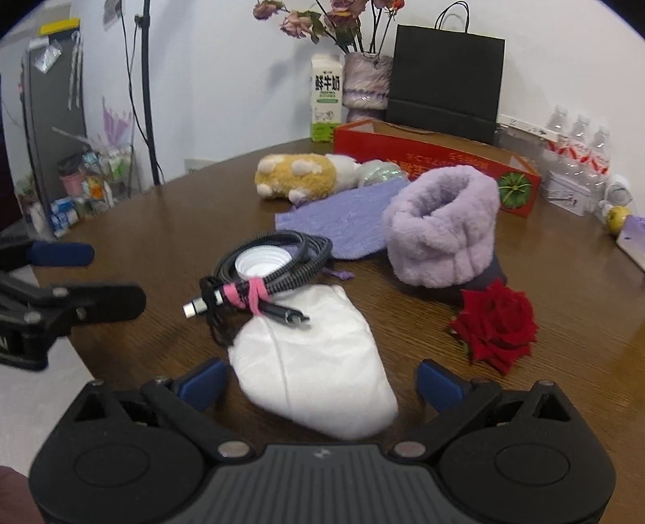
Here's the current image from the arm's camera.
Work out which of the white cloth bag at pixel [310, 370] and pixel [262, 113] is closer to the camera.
The nearer one is the white cloth bag at pixel [310, 370].
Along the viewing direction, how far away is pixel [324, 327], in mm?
Roughly 169 mm.
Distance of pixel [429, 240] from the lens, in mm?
It's 162 mm away.
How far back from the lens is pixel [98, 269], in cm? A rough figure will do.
Close to 23 cm.
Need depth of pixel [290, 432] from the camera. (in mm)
129 mm or so.
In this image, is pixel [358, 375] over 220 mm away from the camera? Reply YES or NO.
NO
